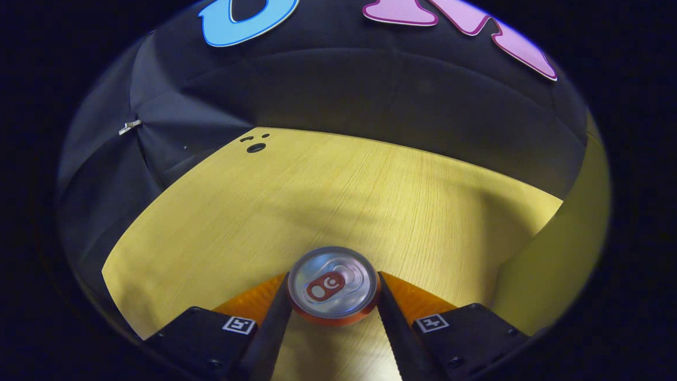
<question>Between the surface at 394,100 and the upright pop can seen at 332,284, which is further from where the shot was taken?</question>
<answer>I think the surface at 394,100.</answer>
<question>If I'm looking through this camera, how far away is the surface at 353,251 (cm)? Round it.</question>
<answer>About 11 centimeters.</answer>
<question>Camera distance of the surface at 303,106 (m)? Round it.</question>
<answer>About 0.41 meters from the camera.</answer>
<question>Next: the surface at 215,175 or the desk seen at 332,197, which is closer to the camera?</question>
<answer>The desk seen at 332,197 is closest.</answer>
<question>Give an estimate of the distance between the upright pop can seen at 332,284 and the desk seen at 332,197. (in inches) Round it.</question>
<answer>I get 8 inches.</answer>
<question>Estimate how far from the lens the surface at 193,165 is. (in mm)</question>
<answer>Close to 602 millimeters.</answer>
